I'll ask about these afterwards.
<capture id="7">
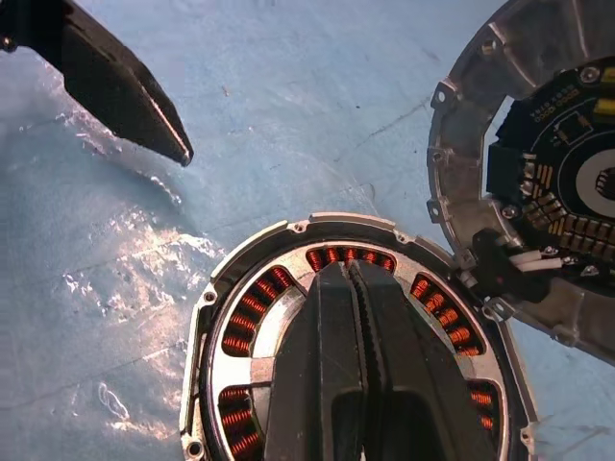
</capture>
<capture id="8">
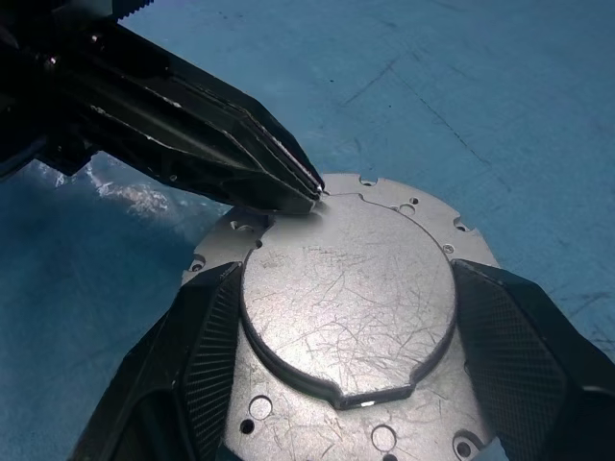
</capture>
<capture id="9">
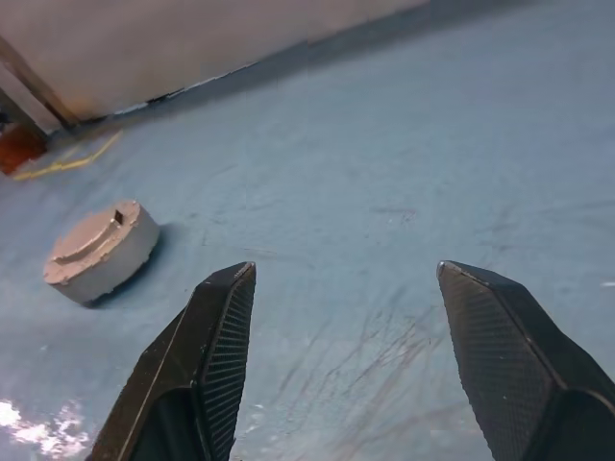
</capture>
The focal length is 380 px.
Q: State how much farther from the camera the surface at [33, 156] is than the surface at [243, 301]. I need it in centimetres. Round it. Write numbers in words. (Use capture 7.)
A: Four centimetres.
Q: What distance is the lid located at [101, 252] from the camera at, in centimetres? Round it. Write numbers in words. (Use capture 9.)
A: Twenty-nine centimetres.
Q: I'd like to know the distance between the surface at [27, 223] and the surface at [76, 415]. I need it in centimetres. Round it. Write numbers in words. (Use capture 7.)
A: Seven centimetres.
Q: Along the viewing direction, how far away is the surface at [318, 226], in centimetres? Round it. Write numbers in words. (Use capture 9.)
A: Twenty-six centimetres.
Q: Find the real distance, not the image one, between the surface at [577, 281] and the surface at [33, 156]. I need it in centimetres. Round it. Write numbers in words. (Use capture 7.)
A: Nineteen centimetres.
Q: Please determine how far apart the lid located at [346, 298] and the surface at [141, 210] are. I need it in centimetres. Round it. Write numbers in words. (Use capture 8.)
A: Ten centimetres.
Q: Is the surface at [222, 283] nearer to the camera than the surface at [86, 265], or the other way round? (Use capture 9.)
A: The surface at [222, 283].
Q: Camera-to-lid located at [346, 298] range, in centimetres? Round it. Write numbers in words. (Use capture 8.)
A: Nine centimetres.
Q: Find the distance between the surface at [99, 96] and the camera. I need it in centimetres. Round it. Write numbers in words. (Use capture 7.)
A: Thirteen centimetres.
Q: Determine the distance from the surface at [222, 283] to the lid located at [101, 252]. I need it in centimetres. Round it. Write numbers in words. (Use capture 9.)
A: Twenty-five centimetres.
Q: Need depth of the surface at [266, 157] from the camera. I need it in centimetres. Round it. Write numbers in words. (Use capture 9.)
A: Thirty-eight centimetres.
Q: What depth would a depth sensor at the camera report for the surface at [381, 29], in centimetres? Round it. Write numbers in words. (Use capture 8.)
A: Twenty-five centimetres.
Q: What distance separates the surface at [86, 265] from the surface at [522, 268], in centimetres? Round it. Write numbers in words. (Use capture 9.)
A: Twenty-nine centimetres.
